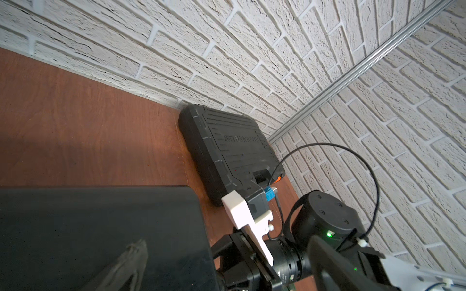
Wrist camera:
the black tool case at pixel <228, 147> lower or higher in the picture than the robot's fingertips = higher
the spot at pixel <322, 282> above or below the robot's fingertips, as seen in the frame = below
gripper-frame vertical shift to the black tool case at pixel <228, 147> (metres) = 0.11 down
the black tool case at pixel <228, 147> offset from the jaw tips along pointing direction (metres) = 0.35
